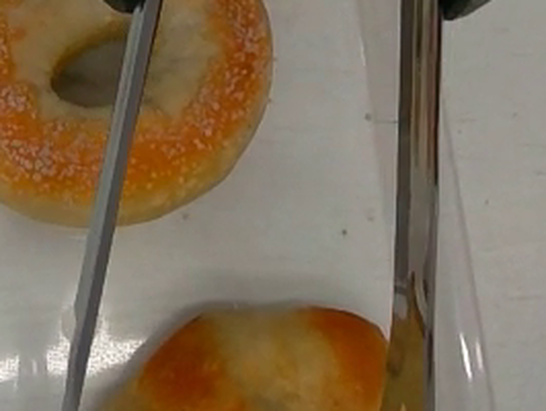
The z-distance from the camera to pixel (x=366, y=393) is 0.233 metres.
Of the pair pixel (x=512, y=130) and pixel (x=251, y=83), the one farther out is pixel (x=512, y=130).
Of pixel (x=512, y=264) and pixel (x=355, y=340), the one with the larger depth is pixel (x=512, y=264).
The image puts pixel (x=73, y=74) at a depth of 0.227 metres.
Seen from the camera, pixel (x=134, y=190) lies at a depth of 0.219 metres.
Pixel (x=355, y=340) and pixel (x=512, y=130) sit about 0.110 metres from each other.
